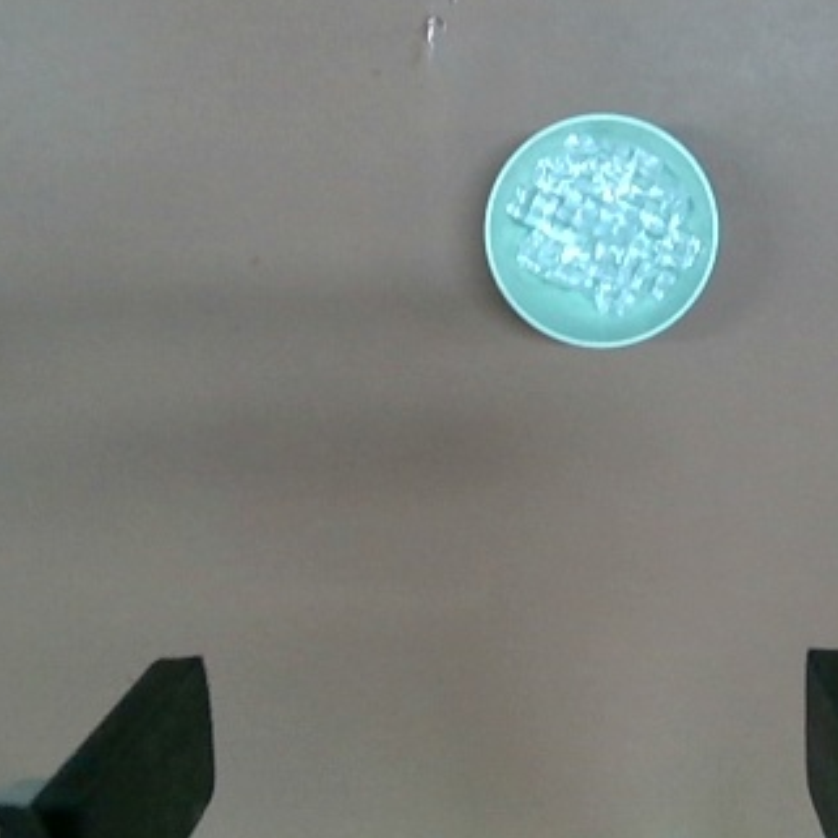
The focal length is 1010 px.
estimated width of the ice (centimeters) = 10.8
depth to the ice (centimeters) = 61.0
